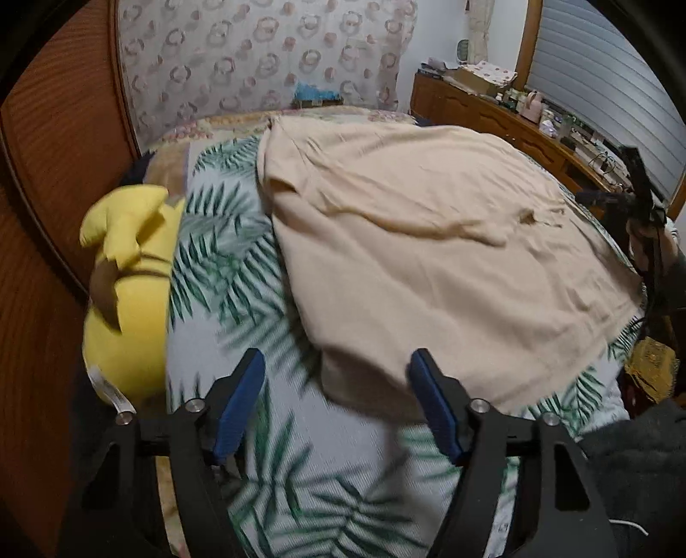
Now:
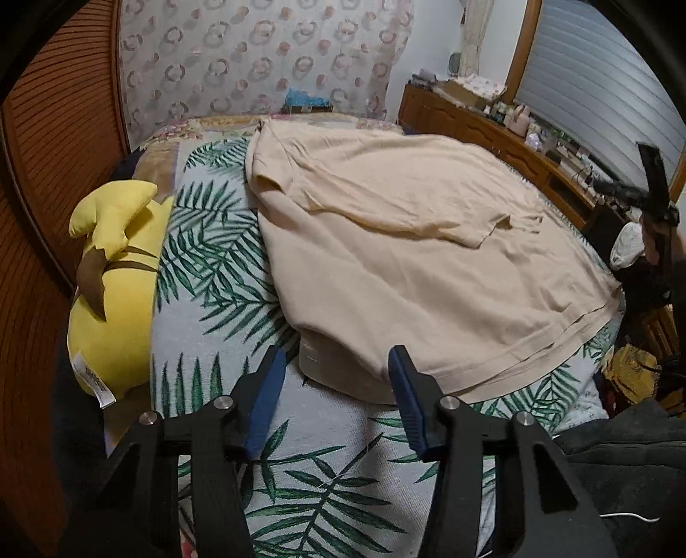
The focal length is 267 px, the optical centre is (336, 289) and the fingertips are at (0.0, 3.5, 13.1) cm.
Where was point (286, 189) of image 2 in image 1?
[301, 190]
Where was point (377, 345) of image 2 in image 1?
[403, 361]
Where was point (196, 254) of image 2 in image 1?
[209, 264]
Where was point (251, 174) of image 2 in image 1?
[263, 176]
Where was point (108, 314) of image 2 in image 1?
[122, 326]
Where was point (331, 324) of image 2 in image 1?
[354, 340]
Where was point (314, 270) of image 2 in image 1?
[333, 279]
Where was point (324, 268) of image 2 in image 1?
[344, 277]
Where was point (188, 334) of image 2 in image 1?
[203, 347]
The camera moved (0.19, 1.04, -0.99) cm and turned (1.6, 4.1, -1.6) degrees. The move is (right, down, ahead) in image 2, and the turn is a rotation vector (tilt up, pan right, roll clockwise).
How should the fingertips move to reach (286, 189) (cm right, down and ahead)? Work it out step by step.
Match in image 1: (301, 190)
Lens distortion: small
Corrected for the turn = (301, 190) rotated by (-1.6, -4.1, 1.6) degrees = (284, 196)
Disparity in y = 196 - 189 = 7 px, too small to triangulate
Depth: about 21.6 cm
Right of the camera: about -4.3 cm
Down from the camera: about -8.7 cm
From the fingertips = (right, down, depth) - fingertips = (-4.3, -8.7, 21.6) - (0.0, 3.5, 13.1) = (-4.3, -12.2, 8.5) cm
Would the fingertips close on that exact spot? no
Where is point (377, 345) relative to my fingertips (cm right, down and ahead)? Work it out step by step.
Match in image 1: (403, 361)
Lens distortion: too large to triangulate
Depth: about 14.0 cm
Right of the camera = (x - centre x) * depth / focal length = (377 - 336) * 14.0 / 267 = 2.1 cm
Down from the camera = (y - centre y) * depth / focal length = (345 - 289) * 14.0 / 267 = 2.9 cm
From the fingertips = (right, down, depth) - fingertips = (2.1, 2.9, 14.0) - (0.0, 3.5, 13.1) = (2.1, -0.6, 0.9) cm
Would the fingertips close on that exact spot? maybe
